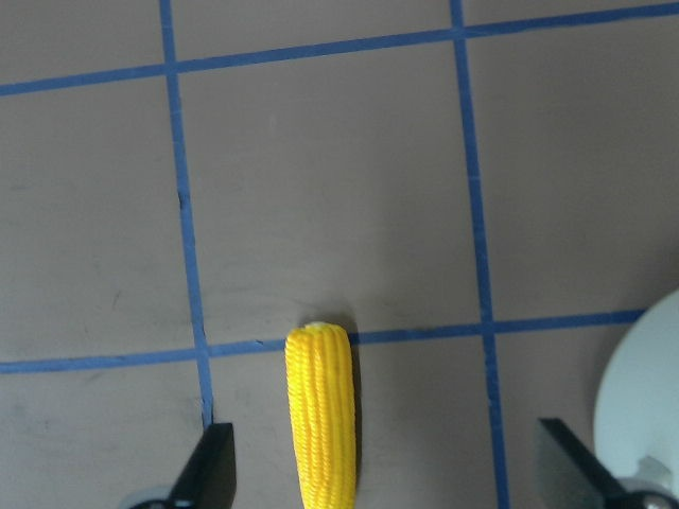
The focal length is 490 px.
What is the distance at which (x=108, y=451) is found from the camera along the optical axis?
43.4 centimetres

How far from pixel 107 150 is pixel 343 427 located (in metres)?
0.308

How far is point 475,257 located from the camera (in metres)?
0.408

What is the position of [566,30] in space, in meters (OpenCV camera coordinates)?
(0.180, -0.181, 0.397)

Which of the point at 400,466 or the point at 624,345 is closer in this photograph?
the point at 624,345

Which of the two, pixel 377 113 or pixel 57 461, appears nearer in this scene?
pixel 377 113

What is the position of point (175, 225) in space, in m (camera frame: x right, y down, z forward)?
(-0.145, -0.024, 0.423)

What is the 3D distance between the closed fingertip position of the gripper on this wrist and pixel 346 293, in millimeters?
258

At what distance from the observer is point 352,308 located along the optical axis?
41.7 cm

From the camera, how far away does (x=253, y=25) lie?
0.413 m

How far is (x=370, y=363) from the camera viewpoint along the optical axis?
0.418 m

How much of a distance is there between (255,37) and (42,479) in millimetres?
434

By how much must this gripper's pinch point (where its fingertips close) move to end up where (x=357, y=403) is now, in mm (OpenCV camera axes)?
(-1, 70, 260)

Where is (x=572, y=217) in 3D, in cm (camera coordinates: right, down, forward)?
(18.7, -2.9, 40.1)

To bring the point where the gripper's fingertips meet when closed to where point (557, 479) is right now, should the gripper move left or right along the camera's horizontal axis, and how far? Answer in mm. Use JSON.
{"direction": "right", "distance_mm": 45}

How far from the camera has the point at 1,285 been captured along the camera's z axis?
0.435 m

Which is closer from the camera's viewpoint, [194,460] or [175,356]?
[194,460]

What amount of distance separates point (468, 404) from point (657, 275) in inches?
7.33

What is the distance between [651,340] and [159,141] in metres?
0.430

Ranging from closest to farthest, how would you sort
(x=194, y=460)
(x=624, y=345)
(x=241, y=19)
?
1. (x=194, y=460)
2. (x=624, y=345)
3. (x=241, y=19)

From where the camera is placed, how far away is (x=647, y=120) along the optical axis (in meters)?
0.395

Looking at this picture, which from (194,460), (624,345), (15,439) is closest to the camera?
(194,460)

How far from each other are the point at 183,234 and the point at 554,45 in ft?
1.136

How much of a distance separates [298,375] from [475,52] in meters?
0.298

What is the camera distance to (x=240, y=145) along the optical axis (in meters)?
0.417

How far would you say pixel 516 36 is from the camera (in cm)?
39.9

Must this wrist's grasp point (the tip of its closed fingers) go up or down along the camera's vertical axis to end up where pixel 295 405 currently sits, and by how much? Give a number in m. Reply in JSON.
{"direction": "down", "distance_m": 0.062}
